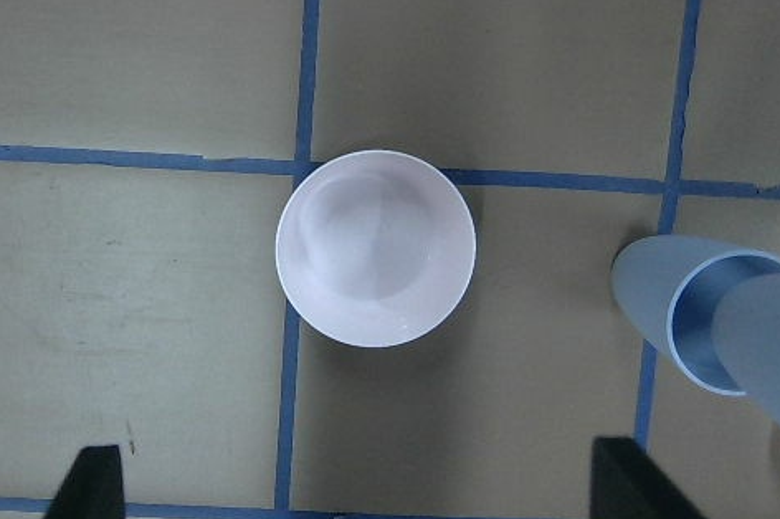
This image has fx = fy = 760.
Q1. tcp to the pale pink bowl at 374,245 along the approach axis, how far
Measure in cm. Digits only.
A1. 33.8

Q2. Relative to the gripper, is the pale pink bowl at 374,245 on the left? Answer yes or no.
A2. No.

